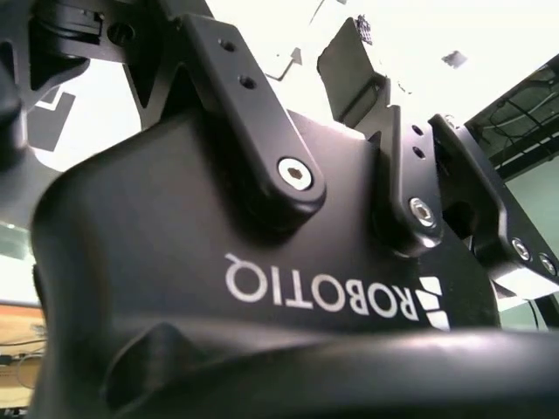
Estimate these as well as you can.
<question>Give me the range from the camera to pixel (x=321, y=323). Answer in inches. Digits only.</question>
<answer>3</answer>
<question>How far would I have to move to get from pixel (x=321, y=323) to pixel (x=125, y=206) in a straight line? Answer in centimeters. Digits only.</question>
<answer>4</answer>
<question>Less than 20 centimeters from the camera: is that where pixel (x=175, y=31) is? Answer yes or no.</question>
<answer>yes</answer>
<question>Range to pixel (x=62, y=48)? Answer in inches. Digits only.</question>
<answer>5</answer>
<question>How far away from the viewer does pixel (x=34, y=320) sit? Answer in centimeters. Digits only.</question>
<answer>92</answer>
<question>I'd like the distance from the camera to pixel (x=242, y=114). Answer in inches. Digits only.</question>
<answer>3</answer>
